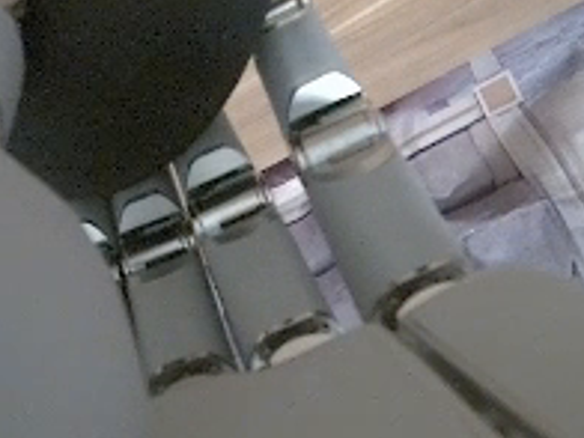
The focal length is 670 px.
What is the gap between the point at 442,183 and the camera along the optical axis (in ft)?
1.775

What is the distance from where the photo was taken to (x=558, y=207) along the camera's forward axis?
19.92 inches

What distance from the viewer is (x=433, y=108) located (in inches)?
21.41

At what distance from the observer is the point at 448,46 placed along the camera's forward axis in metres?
0.482

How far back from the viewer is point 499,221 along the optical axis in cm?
51.8

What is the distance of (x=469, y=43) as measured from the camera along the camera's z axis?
0.494 meters
